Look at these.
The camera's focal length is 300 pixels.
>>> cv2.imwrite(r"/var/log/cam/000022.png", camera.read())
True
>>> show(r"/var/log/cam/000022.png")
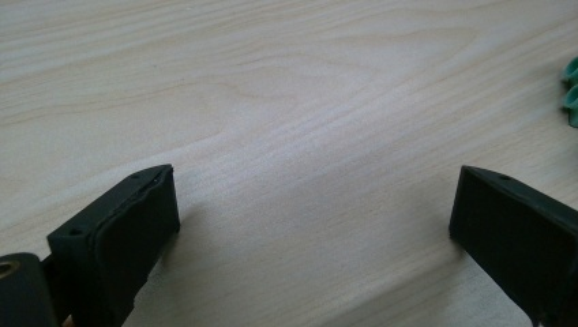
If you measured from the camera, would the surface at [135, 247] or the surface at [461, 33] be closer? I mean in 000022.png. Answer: surface at [135, 247]
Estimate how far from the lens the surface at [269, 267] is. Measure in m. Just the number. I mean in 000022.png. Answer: 0.09
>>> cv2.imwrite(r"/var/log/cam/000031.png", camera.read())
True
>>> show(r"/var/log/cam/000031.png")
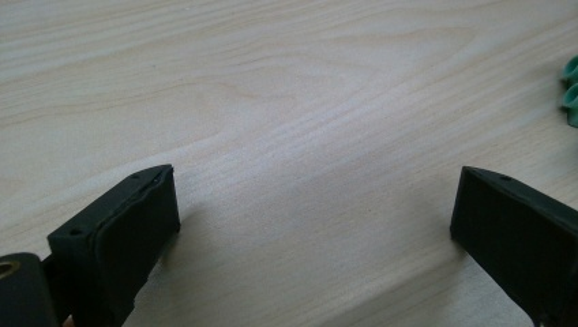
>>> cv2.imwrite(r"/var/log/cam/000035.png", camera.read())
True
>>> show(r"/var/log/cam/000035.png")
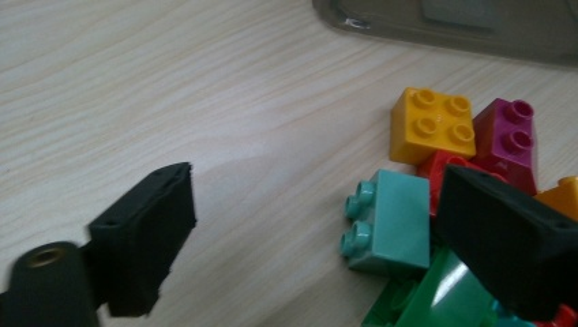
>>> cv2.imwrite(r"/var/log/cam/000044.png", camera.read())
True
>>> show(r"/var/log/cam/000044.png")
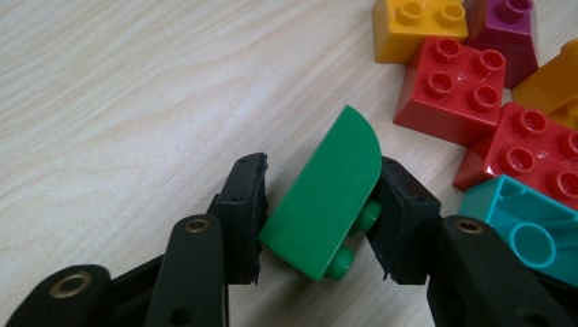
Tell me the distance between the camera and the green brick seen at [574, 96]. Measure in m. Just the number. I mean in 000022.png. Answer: 0.12
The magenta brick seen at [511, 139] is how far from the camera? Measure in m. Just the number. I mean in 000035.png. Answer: 0.12
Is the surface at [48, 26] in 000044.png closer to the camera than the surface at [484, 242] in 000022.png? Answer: no
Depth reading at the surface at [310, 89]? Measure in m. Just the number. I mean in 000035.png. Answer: 0.16
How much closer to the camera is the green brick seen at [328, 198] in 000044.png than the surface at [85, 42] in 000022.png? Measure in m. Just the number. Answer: 0.06
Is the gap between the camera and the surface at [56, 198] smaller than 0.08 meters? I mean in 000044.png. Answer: no
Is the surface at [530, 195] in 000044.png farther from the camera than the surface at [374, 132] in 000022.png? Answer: no
